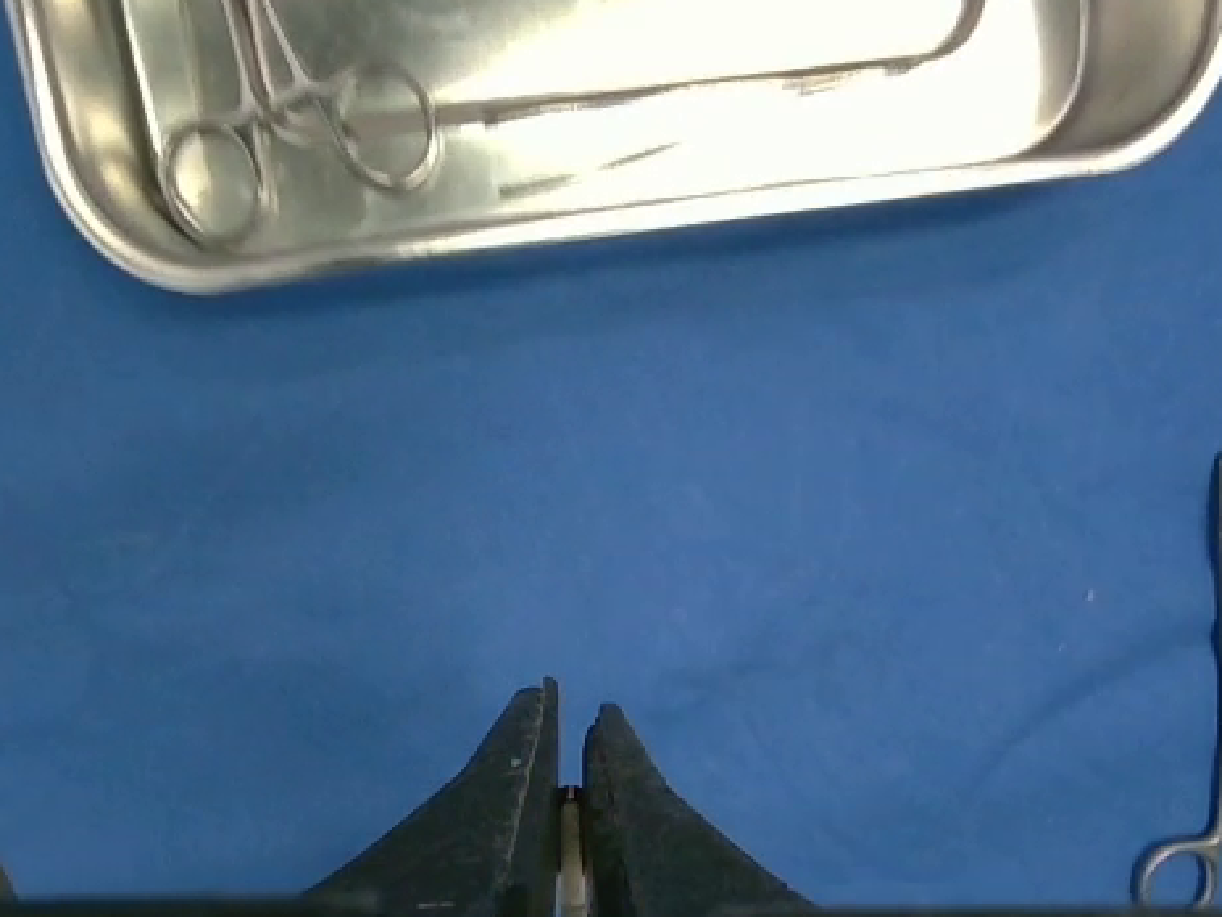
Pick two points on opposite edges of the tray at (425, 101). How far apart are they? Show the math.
Physical size ≈ 22.9 cm
Opposite edges: (35, 118), (1191, 118)
Size in pixels = 1191 - 35 = 1156 px
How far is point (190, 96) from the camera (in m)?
0.23
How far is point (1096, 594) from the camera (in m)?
0.28
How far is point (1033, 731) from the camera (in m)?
0.29
